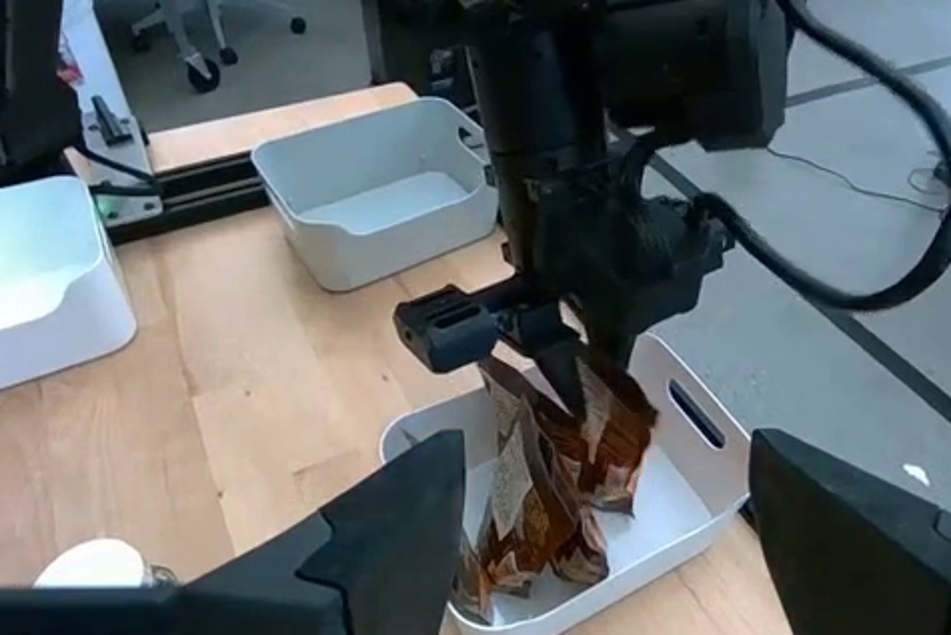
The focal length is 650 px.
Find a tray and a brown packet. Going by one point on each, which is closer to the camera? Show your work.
Tray: at (385, 199), depth ≈ 64.6 cm
Brown packet: at (619, 413), depth ≈ 34.8 cm
Compare the depths: 34.8 < 64.6
Closer to the camera: brown packet
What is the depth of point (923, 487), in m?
1.433
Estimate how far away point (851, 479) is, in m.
0.083
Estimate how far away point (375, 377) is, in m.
0.500
